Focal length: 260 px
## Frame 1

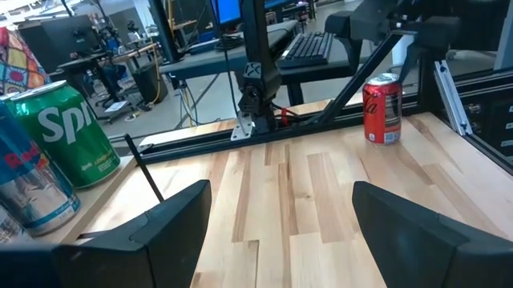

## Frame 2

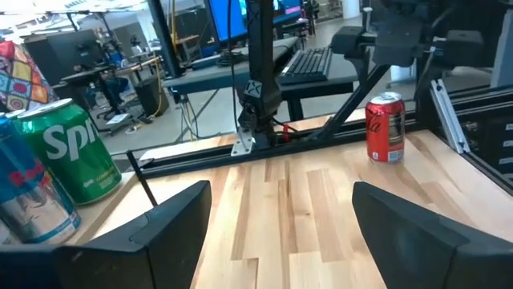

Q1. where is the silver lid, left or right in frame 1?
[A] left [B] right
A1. B

